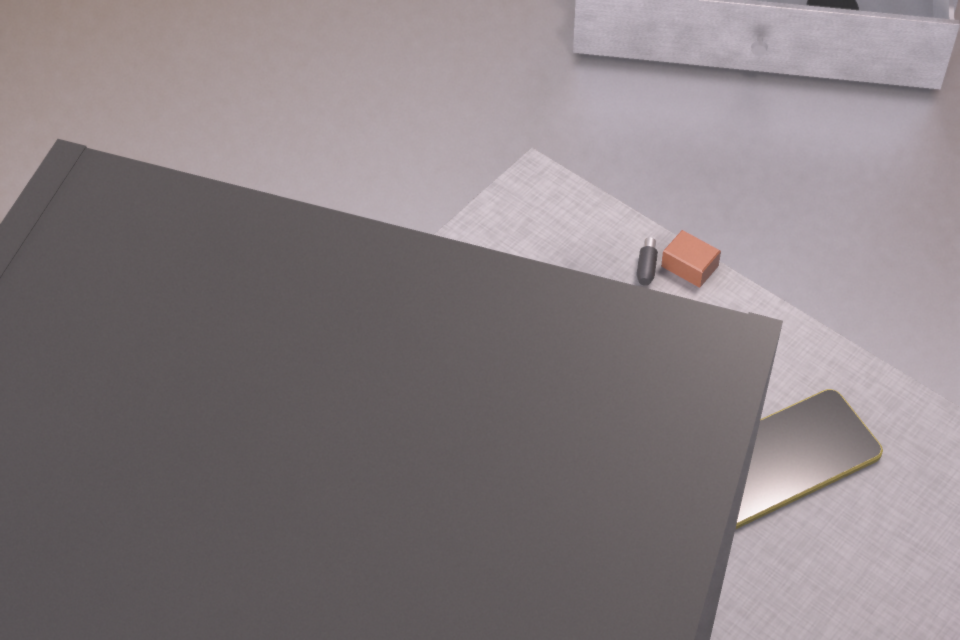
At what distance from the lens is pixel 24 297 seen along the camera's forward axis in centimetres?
64.9

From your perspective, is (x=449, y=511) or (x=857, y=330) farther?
(x=857, y=330)

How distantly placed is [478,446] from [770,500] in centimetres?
73.6

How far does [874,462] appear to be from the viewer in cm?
132.3

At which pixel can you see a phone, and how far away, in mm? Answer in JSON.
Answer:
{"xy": [805, 453], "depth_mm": 1322}

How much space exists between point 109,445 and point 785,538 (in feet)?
2.586

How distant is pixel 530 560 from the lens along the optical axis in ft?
1.886

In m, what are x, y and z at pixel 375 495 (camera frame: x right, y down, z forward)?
(-0.038, 0.064, 0.592)

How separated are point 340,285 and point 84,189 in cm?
12.3

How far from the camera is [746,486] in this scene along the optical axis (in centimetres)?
130.4

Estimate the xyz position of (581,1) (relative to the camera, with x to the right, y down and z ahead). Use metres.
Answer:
(0.168, -0.528, 2.680)

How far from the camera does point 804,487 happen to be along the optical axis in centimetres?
130.3

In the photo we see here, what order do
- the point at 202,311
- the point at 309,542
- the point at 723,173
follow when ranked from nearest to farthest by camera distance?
the point at 309,542, the point at 202,311, the point at 723,173

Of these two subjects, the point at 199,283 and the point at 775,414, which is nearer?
the point at 199,283

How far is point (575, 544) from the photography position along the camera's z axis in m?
0.579

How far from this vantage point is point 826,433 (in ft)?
4.375

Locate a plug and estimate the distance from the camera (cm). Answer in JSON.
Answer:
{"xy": [647, 262], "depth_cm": 143.5}

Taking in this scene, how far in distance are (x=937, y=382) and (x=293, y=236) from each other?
186.4 centimetres

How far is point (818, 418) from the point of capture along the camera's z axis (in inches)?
52.85
